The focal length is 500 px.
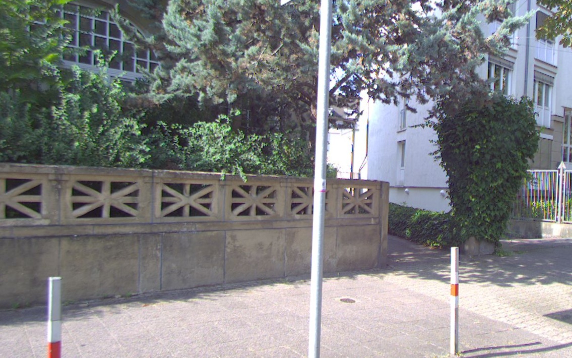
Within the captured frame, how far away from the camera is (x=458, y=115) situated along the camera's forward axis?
31.4 ft

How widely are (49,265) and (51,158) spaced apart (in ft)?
3.51

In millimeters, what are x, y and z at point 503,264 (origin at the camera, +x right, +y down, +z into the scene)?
(3932, 1491, 8578)

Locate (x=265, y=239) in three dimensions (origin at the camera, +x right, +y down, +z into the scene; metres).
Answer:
(-0.25, 0.79, 6.85)

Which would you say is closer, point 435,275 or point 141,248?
point 141,248

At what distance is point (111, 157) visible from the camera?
6176mm

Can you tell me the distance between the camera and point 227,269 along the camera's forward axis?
6.53 metres

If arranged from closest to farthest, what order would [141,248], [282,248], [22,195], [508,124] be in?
1. [22,195]
2. [141,248]
3. [282,248]
4. [508,124]

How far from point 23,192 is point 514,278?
661cm

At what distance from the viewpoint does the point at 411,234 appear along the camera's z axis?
40.0 ft

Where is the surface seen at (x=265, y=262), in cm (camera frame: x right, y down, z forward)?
(-26, 109, 684)

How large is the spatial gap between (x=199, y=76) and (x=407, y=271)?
422 cm

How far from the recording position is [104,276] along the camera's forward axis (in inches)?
225

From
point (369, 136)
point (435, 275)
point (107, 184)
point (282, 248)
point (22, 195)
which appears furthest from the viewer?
point (369, 136)

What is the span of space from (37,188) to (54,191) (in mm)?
248

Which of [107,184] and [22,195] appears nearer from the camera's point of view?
[22,195]

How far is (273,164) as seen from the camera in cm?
750

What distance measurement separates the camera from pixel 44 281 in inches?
213

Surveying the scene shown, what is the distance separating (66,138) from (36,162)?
742mm

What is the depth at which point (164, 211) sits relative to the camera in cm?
613

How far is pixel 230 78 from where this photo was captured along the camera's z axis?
631cm

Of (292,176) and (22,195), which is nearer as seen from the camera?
(22,195)

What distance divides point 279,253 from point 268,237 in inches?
11.1
